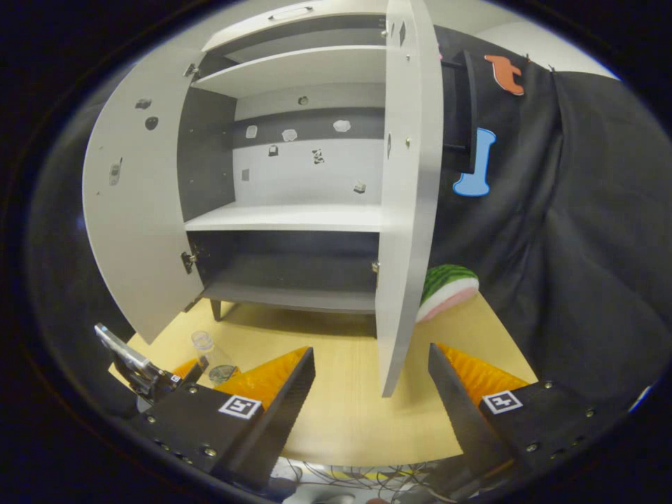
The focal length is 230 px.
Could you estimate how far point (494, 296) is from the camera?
79.7 centimetres

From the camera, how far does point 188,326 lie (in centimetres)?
63.4

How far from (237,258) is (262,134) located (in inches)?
18.76

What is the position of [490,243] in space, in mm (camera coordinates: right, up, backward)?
(576, 39, -694)

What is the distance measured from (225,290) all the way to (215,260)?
0.374 feet

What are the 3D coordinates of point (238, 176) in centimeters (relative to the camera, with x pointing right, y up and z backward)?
(-32.7, 27.8, -64.4)

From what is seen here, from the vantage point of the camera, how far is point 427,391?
38.9 cm

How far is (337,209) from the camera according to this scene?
1.750ft

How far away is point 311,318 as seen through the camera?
681mm

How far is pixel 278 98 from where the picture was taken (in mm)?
516

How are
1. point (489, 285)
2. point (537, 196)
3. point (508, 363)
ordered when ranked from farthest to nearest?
point (489, 285), point (537, 196), point (508, 363)

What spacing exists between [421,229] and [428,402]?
18.52 inches

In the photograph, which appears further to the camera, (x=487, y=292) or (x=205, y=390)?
(x=487, y=292)

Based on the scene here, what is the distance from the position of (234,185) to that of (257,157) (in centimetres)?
13.1

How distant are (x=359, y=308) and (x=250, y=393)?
0.47 m

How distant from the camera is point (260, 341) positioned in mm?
592

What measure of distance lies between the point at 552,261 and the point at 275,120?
1.16 m

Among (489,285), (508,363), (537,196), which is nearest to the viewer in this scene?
(508,363)

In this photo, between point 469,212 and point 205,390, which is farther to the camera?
point 469,212

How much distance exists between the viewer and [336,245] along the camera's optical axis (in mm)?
741

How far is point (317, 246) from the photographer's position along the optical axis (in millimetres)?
750

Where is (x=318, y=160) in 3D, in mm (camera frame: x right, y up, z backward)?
(-57, 300, -600)

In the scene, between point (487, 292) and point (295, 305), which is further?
point (487, 292)
